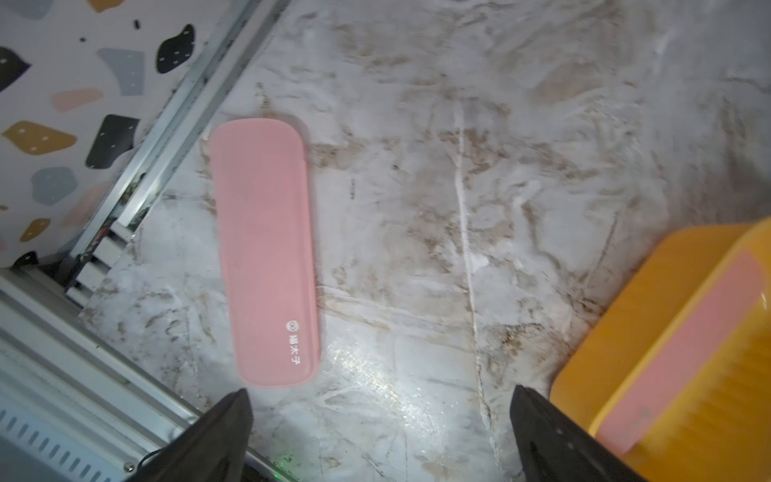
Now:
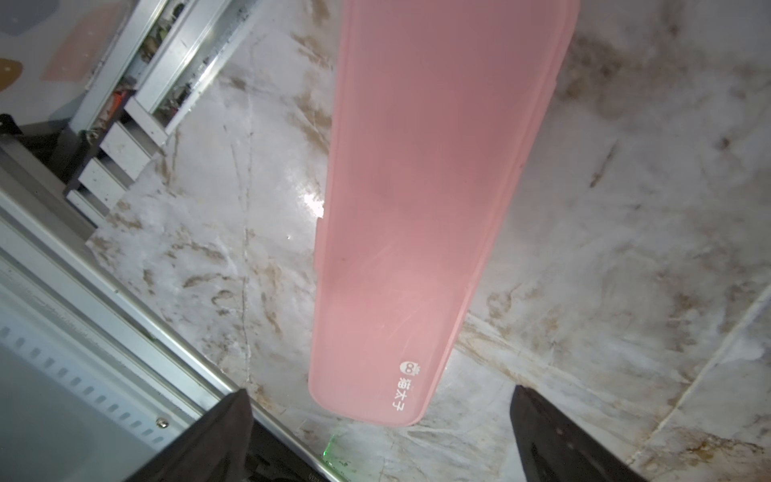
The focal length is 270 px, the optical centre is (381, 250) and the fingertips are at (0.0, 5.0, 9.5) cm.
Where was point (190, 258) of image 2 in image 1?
[150, 304]
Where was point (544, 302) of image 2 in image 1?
[362, 265]
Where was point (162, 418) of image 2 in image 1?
[129, 462]
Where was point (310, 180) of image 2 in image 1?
[216, 234]
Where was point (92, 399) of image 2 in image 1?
[66, 465]
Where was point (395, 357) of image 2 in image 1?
[282, 322]
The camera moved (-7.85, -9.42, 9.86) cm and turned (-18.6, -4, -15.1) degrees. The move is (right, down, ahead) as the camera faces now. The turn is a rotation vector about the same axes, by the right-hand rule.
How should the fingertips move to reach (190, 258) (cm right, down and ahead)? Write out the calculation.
In image 1: (150, 304)
Lens distortion: small
Corrected for the turn = (150, 304) rotated by (18.6, 4, 15.1) degrees = (181, 158)
Shift in y = 158 - 258 = -100 px
Pixels from centre = 158 - 250 = -92 px
Depth = (focal length * move down - pixels from centre * move ahead) / shift = (270 * (-9.42) - (-92) * 9.86) / (-100) = (-2543.4 - (-907.12)) / (-100) = -1636.28 / (-100) = 16.4 cm
Right of the camera = (x - centre x) * depth / focal length = (190 - 381) * 16.4 / 270 = -11.6 cm
Down from the camera = (y - centre y) * depth / focal length = (258 - 250) * 16.4 / 270 = 0.5 cm
Offset = (right, down, depth) - fingertips = (-11.6, 0.5, 16.4) - (0.0, 5.0, 9.5) = (-11.6, -4.5, 6.9) cm
Is that point where the fingertips would close? no
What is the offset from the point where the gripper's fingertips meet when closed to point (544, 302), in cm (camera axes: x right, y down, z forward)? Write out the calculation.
In image 1: (362, 265)
Lens distortion: small
Corrected for the turn = (362, 265) rotated by (18.6, 4, 15.1) degrees = (389, 173)
Shift in x = 389 - 544 = -155 px
Pixels from centre = 389 - 381 = 8 px
Depth = (focal length * move right - pixels from centre * move ahead) / shift = (270 * (-7.85) - 8 * 9.86) / (-155) = (-2119.5 - 78.88) / (-155) = -2198.38 / (-155) = 14.2 cm
Right of the camera: about 8.6 cm
Down from the camera: about 2.5 cm
Offset = (right, down, depth) - fingertips = (8.6, 2.5, 14.2) - (0.0, 5.0, 9.5) = (8.6, -2.5, 4.7) cm
Is that point where the fingertips would close? no
